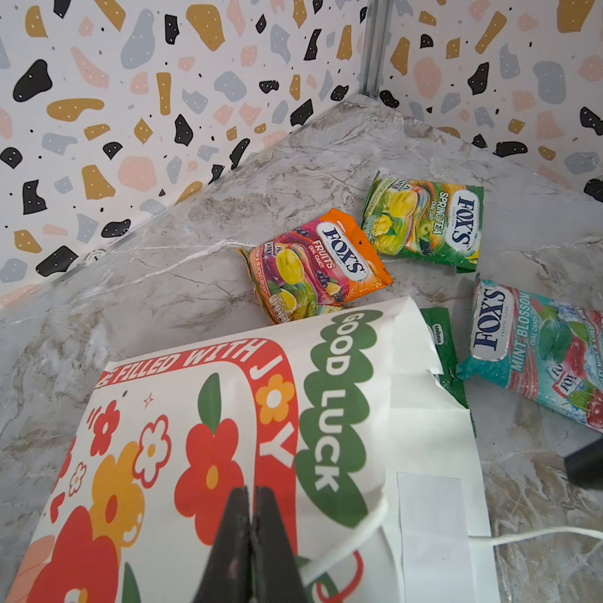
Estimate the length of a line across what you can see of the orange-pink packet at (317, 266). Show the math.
True size ≈ 16.1 cm
Edge pixels: (256, 294), (370, 243)
Size in the image = √((370 − 256)² + (294 − 243)²) = 125 px
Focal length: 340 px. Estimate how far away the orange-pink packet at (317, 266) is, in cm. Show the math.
Depth = focal length × true size / size in the image = 340 × 16.1 / 125 = 43.8 cm
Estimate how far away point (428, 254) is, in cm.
41.8
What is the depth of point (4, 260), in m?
0.470
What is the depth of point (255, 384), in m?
0.136
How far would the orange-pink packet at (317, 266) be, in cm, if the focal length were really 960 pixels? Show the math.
Depth = focal length × true size / size in the image = 960 × 16.1 / 125 = 123.6 cm
